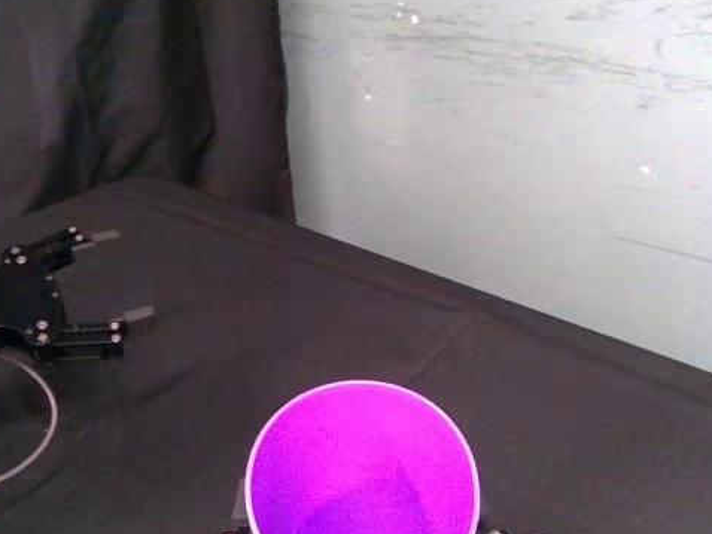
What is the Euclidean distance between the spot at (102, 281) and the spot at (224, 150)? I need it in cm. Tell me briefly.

About 36.3cm.

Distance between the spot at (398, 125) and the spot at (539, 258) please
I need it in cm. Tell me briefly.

Looks like 28.0cm.

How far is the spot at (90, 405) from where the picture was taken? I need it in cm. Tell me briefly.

Approximately 44.7cm.

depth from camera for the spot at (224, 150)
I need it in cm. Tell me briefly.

Roughly 90.9cm.

